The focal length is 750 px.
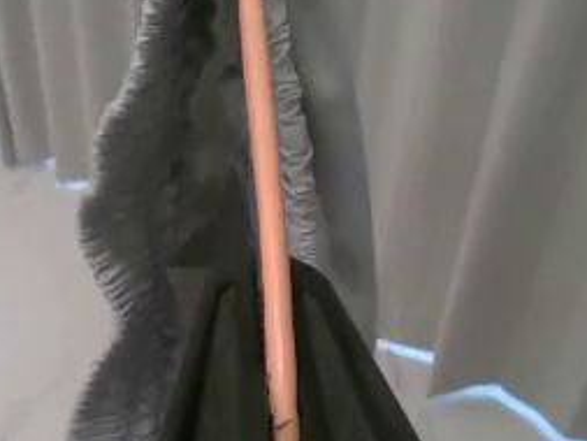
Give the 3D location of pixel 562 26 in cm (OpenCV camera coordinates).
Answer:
(36.5, -26.4, 111.4)

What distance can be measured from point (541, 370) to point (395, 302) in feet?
0.965

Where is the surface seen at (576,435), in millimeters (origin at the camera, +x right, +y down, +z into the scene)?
(509, 392, 1399)

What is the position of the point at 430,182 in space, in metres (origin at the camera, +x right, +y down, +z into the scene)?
(0.233, -0.064, 1.364)

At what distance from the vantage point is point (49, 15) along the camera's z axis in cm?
172.7

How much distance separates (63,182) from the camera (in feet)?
6.510

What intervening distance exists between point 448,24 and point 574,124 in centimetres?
24.0

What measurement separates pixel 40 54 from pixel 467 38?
1.076 m

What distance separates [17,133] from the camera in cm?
199.2

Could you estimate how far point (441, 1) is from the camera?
1209 mm

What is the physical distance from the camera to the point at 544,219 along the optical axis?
1272mm

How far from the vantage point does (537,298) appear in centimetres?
135.0

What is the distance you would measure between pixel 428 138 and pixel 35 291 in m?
0.913

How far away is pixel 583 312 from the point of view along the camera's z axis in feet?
4.264

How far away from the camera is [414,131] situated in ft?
4.373

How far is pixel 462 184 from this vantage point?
52.47 inches
